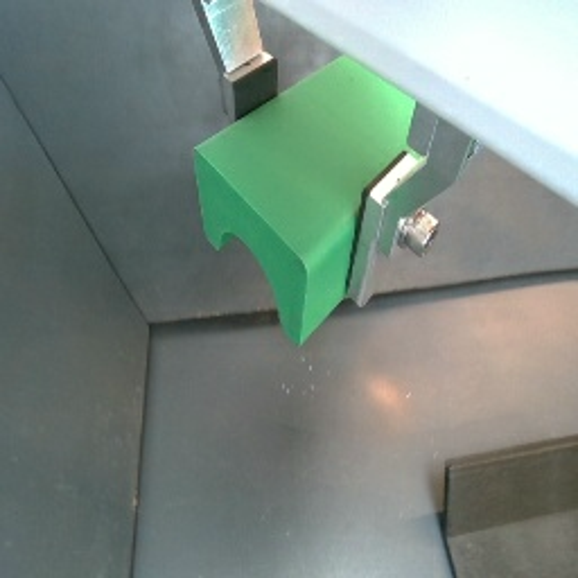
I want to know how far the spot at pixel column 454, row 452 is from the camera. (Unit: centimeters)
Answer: It's roughly 26.4 centimetres from the lens.
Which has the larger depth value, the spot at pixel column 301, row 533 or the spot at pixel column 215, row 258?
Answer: The spot at pixel column 215, row 258.
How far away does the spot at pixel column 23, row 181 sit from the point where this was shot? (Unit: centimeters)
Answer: Around 24.8 centimetres.
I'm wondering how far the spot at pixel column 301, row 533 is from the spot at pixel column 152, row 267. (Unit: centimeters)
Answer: Roughly 19.0 centimetres in a straight line.
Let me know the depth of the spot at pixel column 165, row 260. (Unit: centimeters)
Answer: Close to 29.0 centimetres.
